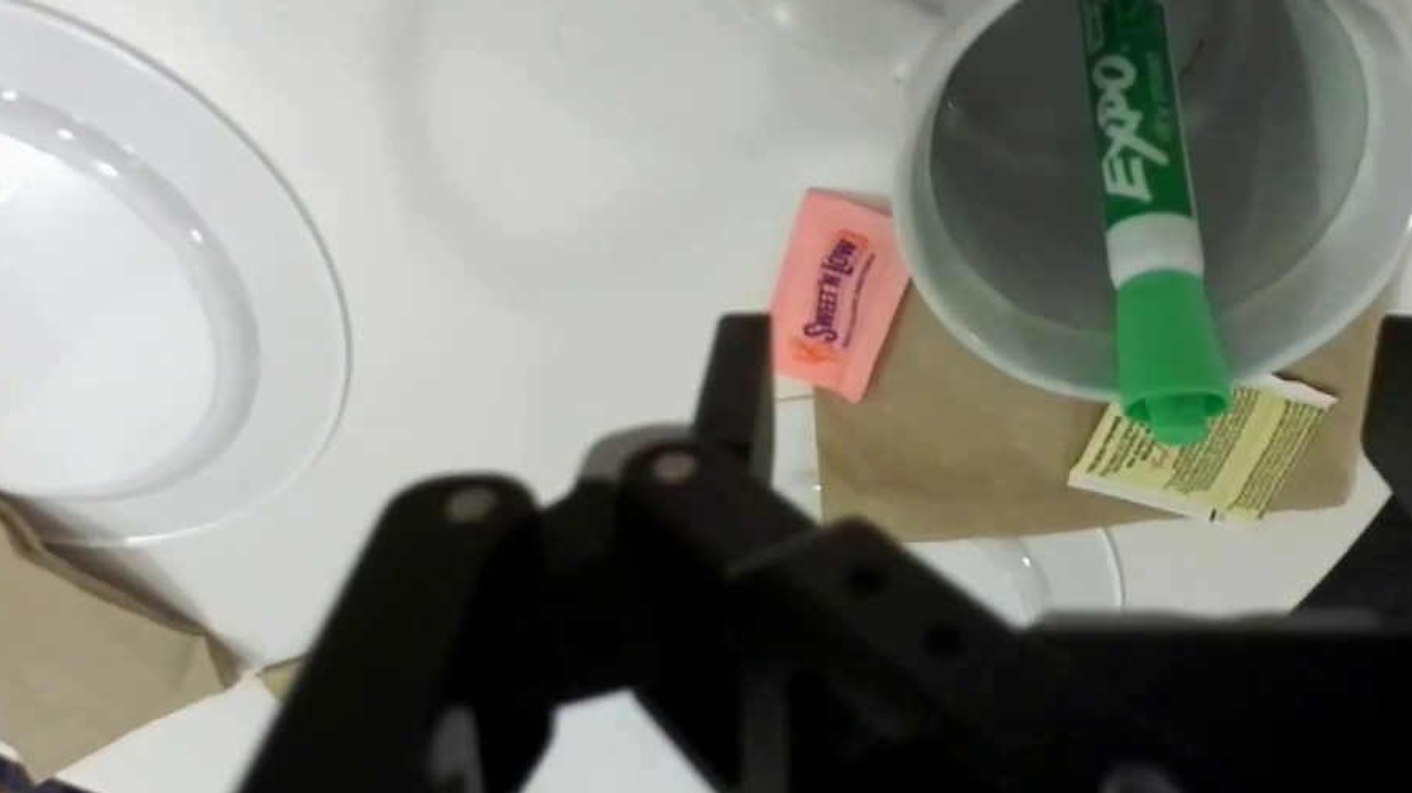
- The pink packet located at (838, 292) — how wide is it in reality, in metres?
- 0.034 m
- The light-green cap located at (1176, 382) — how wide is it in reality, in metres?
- 0.017 m
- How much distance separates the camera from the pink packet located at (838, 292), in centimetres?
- 32.9 cm
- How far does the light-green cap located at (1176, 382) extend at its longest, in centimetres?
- 3.0 cm
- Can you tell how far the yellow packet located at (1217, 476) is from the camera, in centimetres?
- 36.1 cm
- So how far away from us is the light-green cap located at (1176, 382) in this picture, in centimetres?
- 19.2 cm
